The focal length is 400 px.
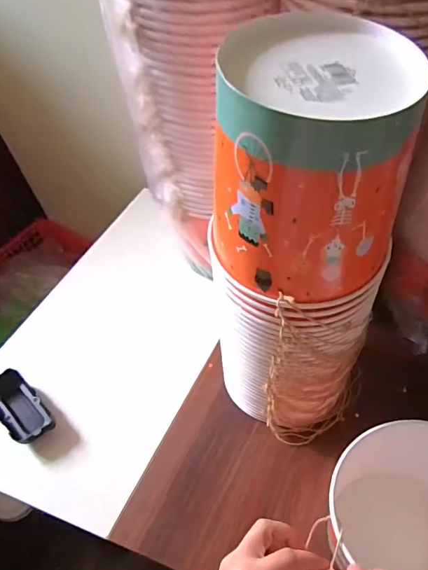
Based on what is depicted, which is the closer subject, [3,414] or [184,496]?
[184,496]

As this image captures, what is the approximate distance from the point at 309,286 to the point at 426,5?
24.6 cm

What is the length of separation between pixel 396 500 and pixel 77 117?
125.5 cm

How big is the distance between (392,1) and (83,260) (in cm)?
56.7

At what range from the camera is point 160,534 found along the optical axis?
0.413m

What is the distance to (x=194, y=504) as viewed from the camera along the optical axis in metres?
0.434

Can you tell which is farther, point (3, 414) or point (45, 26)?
point (45, 26)

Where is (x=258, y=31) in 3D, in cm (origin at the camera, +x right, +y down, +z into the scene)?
(3.4, -15.9, 31.3)

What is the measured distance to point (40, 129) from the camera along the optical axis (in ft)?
3.959

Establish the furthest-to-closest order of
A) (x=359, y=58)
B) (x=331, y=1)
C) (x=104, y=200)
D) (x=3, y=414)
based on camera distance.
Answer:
(x=104, y=200) → (x=3, y=414) → (x=331, y=1) → (x=359, y=58)

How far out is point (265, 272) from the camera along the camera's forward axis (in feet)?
1.035

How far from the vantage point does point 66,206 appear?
4.213 ft

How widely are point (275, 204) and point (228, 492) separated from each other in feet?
1.115

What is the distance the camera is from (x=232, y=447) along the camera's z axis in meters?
0.481

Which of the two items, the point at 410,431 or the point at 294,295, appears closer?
the point at 294,295

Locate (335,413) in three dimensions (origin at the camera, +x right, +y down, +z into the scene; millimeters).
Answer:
(161, 171, 490)

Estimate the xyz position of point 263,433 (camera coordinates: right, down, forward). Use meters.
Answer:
(0.064, 0.196, 0.487)

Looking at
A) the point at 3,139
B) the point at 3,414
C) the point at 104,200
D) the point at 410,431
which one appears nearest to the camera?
the point at 410,431

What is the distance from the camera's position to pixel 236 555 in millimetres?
281

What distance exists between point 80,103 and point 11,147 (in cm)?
25.3

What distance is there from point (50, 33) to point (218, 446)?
1115 millimetres

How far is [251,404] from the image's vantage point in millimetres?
479

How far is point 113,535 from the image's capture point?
0.414 meters
